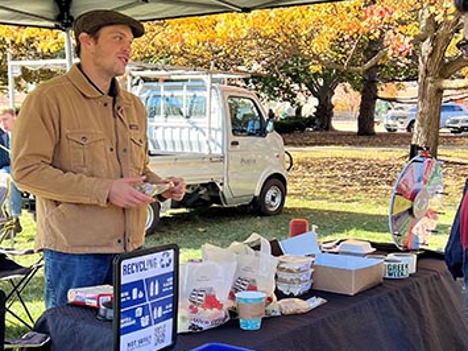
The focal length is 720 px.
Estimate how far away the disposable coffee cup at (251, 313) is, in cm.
257.6
